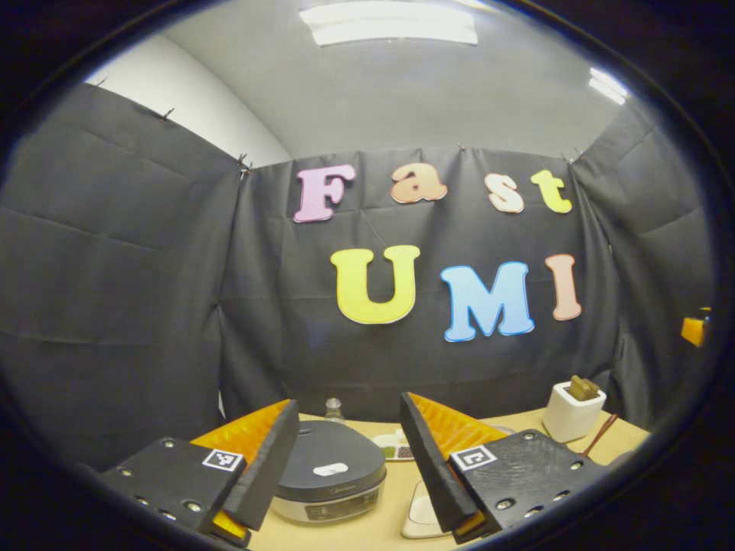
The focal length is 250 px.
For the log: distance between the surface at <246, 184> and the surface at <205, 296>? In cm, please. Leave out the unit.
76.2
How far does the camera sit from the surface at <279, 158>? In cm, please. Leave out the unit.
249.4
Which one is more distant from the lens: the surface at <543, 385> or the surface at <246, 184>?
surface at <246, 184>
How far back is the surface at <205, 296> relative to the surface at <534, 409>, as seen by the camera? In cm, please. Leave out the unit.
23.3
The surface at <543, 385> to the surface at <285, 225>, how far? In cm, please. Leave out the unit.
139.9
